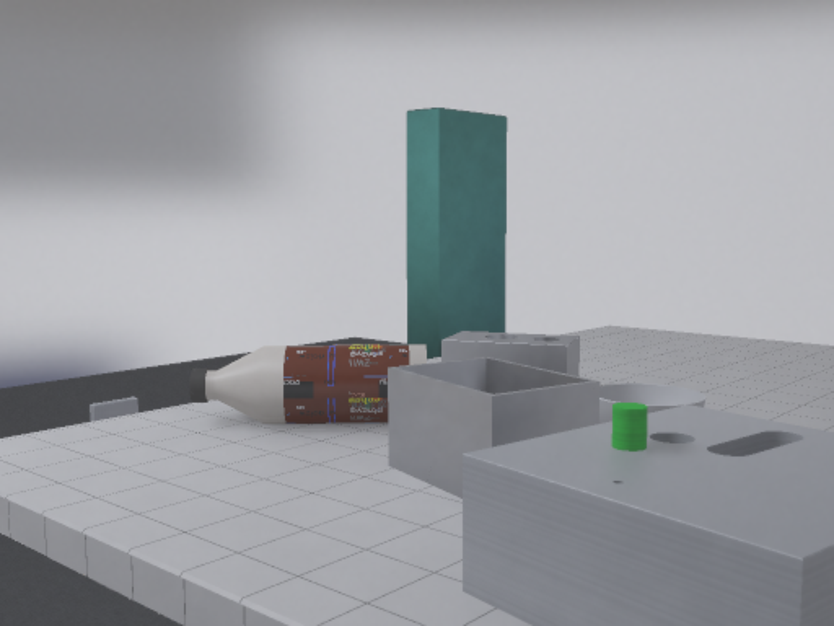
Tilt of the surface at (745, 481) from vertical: 90 deg
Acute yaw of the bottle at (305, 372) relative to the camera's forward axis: 88 deg
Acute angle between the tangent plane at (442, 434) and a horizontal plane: 90 deg
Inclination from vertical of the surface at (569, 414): 0 deg
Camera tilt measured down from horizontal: 6 deg
